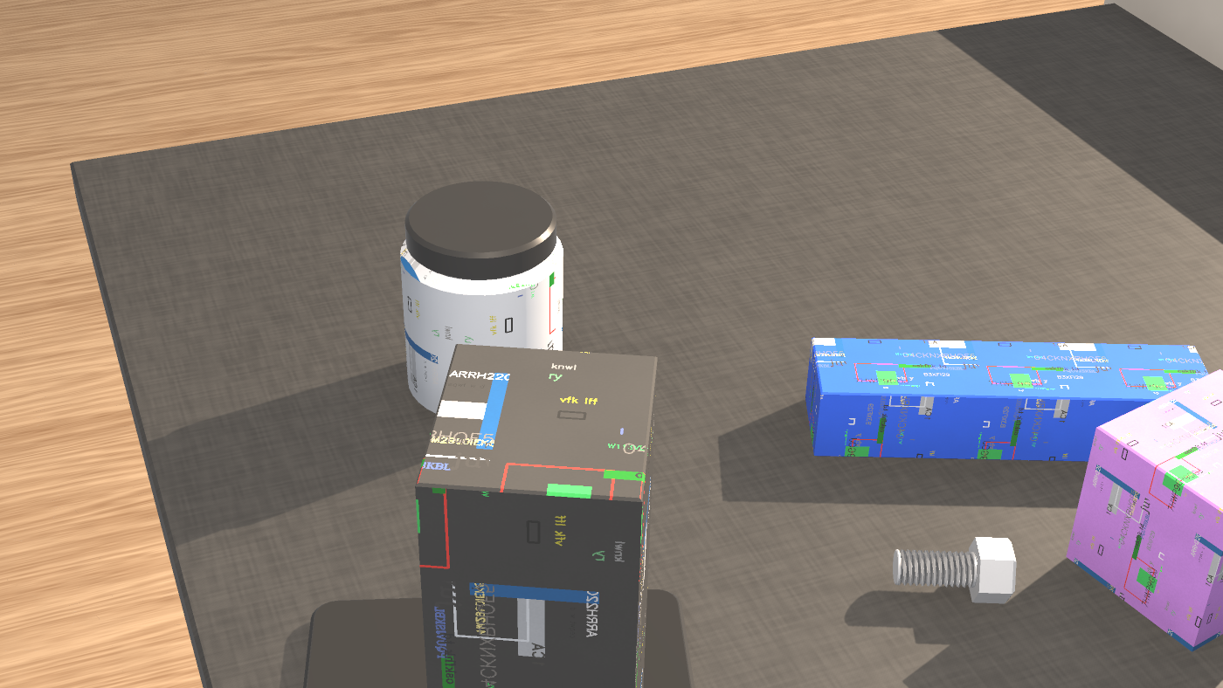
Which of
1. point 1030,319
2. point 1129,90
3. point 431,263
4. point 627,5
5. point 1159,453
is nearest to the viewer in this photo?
point 1159,453

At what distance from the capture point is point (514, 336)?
2.562ft

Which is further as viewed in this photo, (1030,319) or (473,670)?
(1030,319)

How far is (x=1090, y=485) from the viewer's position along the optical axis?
2.338ft

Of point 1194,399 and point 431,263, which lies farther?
point 431,263

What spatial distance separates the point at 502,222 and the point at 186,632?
92.9 centimetres

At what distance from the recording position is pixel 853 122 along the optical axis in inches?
43.11

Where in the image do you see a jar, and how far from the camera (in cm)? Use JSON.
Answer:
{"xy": [478, 278], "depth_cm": 76.2}

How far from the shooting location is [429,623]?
1.638ft

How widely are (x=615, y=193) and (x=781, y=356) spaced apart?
193 millimetres

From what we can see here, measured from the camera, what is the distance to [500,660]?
0.51 metres

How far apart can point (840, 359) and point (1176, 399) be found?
6.25 inches

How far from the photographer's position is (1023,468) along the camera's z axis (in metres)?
0.79

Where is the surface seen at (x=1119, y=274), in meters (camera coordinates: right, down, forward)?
(0.290, -0.040, 0.943)

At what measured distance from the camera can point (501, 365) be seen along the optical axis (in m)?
0.52

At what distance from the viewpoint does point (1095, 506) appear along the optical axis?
71.5cm

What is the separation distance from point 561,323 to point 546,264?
1.65 inches

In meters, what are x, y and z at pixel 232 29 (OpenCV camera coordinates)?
(-0.626, -0.521, 2.728)
